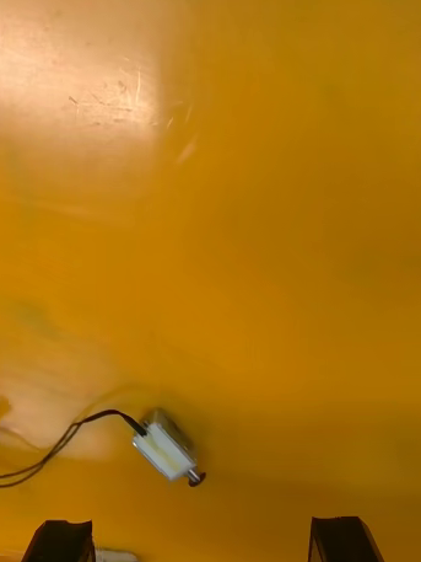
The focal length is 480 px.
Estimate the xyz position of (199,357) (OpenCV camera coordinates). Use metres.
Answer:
(-0.004, 0.025, 0.154)

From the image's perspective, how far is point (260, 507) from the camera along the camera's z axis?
0.557 ft

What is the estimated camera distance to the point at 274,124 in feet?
0.443

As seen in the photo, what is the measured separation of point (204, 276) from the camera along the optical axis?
0.147 metres

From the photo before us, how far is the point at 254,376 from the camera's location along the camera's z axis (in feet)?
0.512

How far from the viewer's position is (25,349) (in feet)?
0.503

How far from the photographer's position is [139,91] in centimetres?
13.3

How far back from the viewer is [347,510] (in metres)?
0.170

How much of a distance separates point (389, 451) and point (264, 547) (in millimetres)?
59

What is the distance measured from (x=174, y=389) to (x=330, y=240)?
0.068m

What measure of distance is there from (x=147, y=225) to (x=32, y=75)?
5.0cm

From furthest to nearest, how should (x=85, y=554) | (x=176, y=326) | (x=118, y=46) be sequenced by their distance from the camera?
(x=176, y=326) → (x=118, y=46) → (x=85, y=554)

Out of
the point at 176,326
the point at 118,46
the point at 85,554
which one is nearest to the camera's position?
the point at 85,554

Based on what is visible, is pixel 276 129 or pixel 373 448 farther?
pixel 373 448

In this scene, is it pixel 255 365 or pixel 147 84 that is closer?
pixel 147 84

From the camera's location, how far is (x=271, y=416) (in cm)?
16.0

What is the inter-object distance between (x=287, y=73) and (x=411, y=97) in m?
0.034

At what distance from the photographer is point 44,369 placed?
0.155 meters

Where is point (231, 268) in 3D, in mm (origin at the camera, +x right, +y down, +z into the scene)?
(6, -4, 146)

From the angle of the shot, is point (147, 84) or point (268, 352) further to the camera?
point (268, 352)

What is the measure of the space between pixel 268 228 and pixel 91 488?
11.1 centimetres

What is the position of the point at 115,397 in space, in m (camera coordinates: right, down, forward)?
(-0.031, 0.039, 0.158)

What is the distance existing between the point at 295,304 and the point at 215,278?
26 mm
